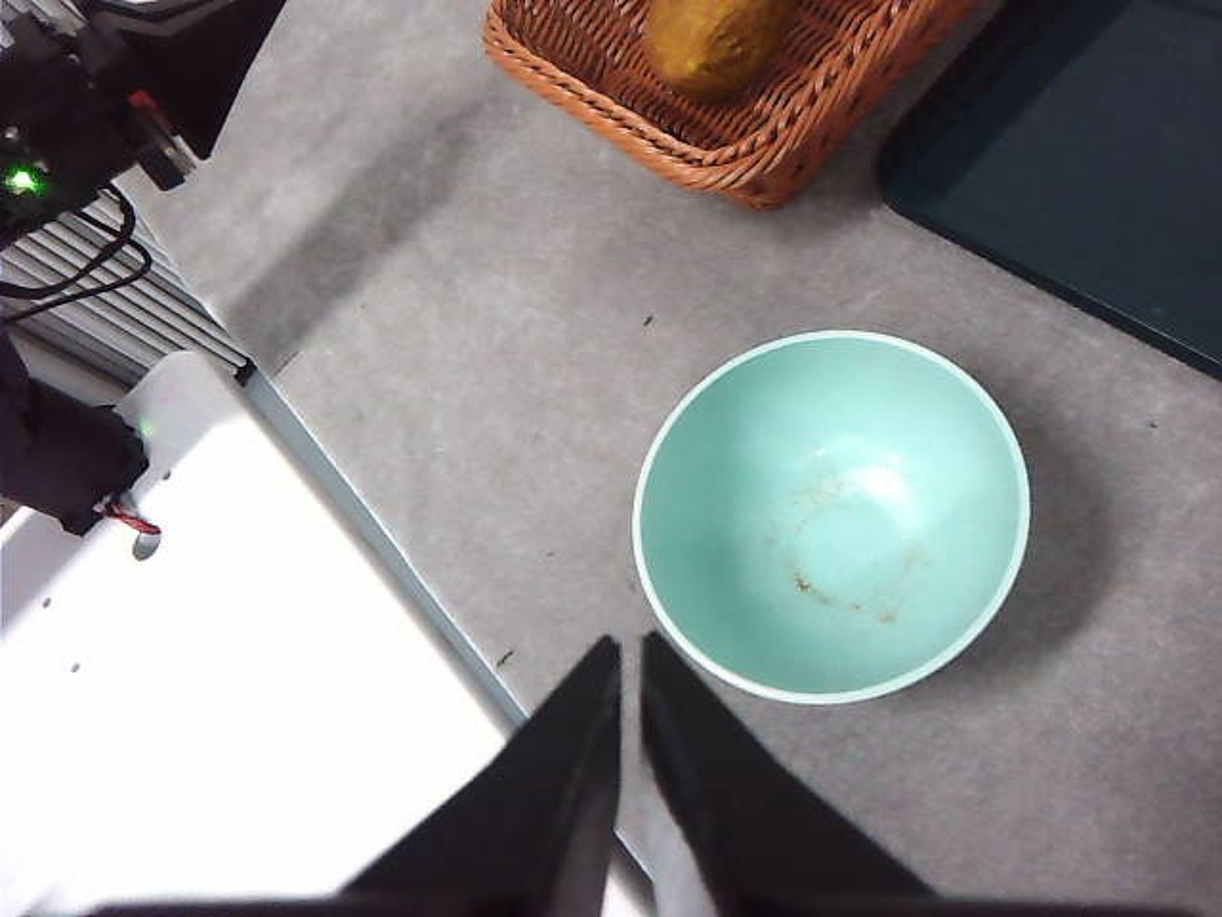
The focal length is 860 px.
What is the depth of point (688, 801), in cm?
7.9
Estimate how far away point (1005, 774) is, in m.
0.267
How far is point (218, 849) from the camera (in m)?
0.363
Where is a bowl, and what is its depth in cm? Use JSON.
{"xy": [833, 507], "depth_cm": 31.6}
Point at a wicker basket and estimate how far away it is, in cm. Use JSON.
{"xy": [753, 148], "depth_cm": 31.8}
